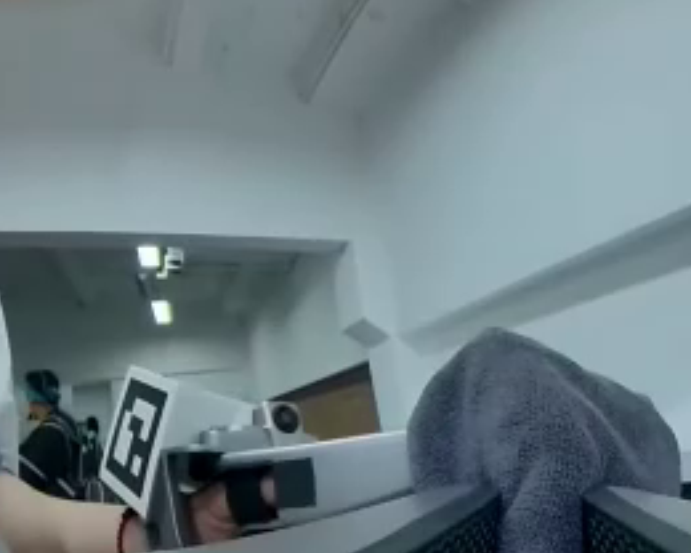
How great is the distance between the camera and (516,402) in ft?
0.349

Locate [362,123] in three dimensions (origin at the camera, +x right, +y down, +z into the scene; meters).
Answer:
(0.076, -1.104, 2.950)

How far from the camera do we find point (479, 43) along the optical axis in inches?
69.15

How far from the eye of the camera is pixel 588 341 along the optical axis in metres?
1.323

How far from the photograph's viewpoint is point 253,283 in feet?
19.318

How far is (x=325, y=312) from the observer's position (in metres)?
3.911

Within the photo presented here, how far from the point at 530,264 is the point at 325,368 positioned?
9.410 feet

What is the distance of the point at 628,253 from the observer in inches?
45.47

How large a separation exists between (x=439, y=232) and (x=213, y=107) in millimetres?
1664

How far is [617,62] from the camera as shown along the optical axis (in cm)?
104.1

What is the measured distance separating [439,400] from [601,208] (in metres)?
1.292

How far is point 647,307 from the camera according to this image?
1.079 meters

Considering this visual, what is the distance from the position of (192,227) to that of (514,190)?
1731mm

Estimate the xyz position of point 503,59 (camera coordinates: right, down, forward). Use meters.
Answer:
(0.628, -0.995, 1.598)

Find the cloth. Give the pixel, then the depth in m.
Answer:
[524,506], 0.091 m

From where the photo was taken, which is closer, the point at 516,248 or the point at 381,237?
the point at 516,248

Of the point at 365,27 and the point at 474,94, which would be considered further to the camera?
the point at 365,27

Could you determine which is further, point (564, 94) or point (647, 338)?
point (564, 94)
